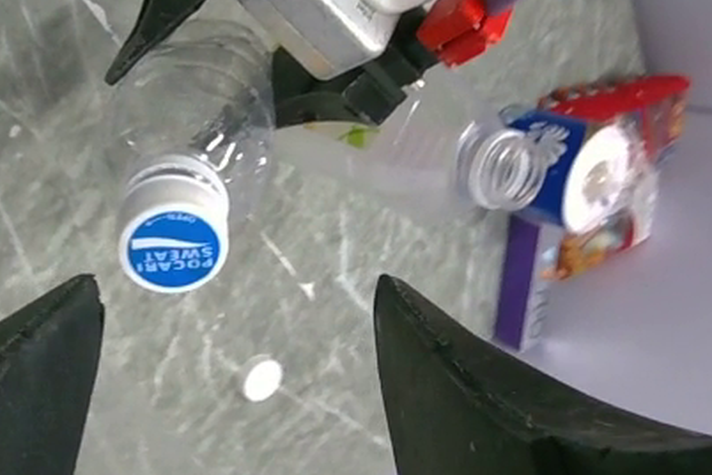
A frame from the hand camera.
Operator: What's the fingertip-to-target distance if the target is the white cap located at x=172, y=247?
Robot: 42 millimeters
